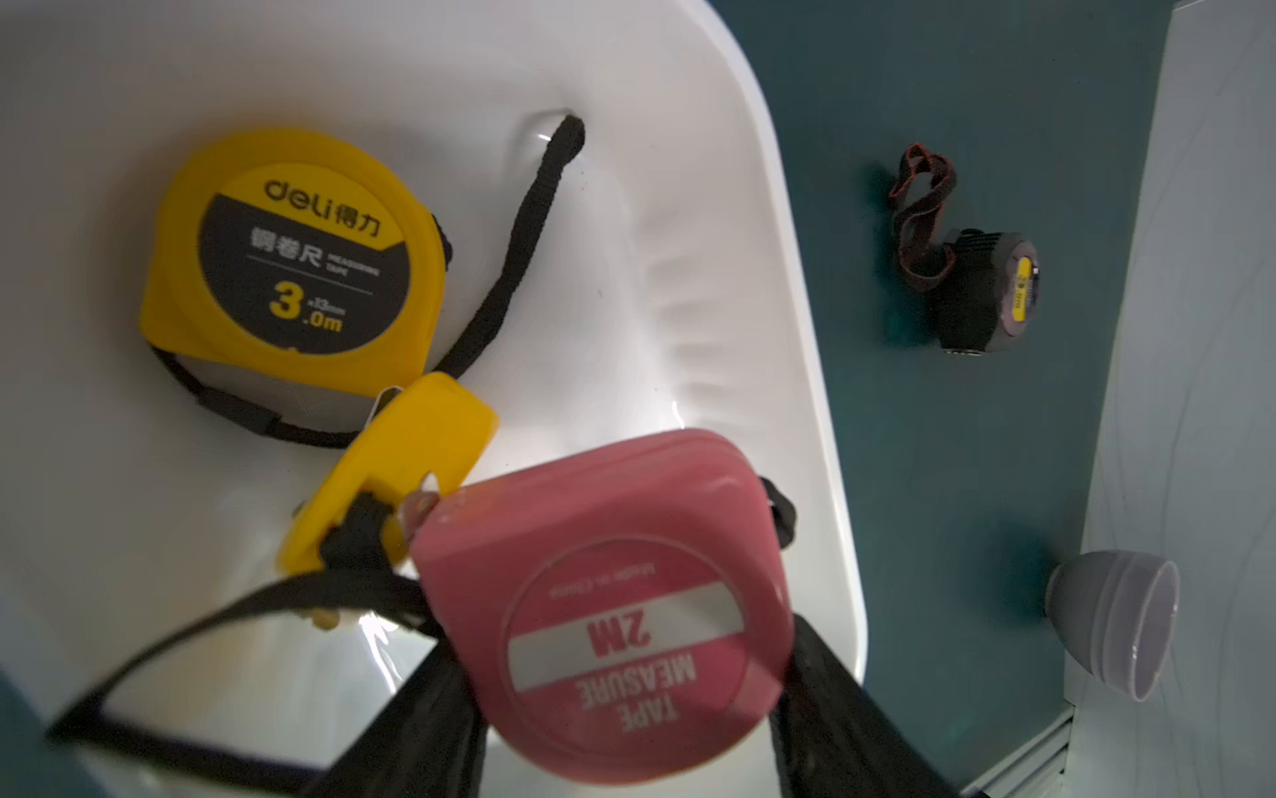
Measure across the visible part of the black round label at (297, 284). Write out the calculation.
True size ≈ 2.6 cm
Endpoints: (281, 347), (312, 227)
Size in the image = √((312 − 281)² + (347 − 227)²) = 124 px
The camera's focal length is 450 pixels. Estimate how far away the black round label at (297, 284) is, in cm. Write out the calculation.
Distance = focal length × true size ÷ size in the image = 450 × 2.6 ÷ 124 = 9.4 cm
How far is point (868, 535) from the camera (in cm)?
26.0
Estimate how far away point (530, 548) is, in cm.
6.8
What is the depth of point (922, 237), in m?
0.240
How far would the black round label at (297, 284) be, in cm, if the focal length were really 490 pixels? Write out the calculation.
Distance = focal length × true size ÷ size in the image = 490 × 2.6 ÷ 124 = 10.3 cm
